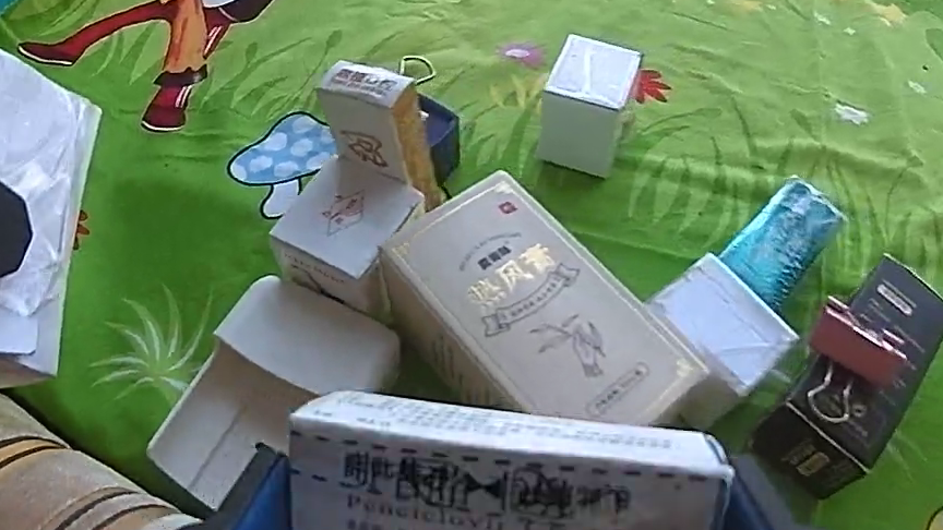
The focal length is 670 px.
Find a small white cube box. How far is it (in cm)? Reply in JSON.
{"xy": [589, 116], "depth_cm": 26.6}
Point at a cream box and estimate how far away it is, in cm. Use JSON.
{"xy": [540, 312], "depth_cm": 19.6}
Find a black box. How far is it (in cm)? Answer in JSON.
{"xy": [857, 388], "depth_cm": 19.8}
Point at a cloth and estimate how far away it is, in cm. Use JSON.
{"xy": [879, 61], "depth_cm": 35.8}
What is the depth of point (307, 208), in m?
0.22
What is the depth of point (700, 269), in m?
0.22
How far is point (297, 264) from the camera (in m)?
0.22
